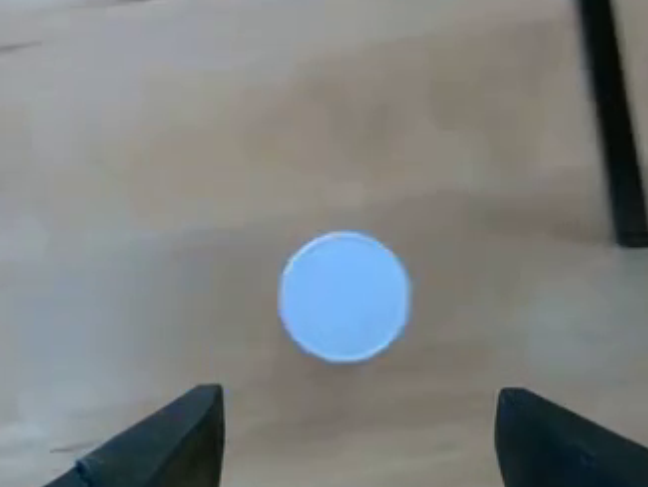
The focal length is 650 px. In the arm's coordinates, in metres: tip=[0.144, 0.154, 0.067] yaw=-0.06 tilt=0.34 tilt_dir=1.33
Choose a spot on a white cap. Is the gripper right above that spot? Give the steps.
White cap: pixel (345, 284)
Going straight down, the gripper lands at: (329, 366)
Offset right in the picture ~ -0.002 m
Offset up in the picture ~ 0.024 m
Picture right, in the arm's axes = (cos(yaw), sin(yaw)) = (cos(-0.06), sin(-0.06)) = (0.998, -0.060)
Picture up, in the arm's axes = (-sin(yaw), cos(yaw)) = (0.060, 0.998)
Move = offset right * picture right + offset up * picture up = -0.002 * (0.998, -0.060) + 0.024 * (0.060, 0.998) = (-0.001, 0.024) m
New position = tip + move = (0.144, 0.154) + (-0.001, 0.024) = (0.143, 0.178) m
Length of the move = sqrt((-0.001)**2 + 0.024**2) = 0.024 m
Lined up (within 0.02 m)? 0.024 >= 0.02, so no
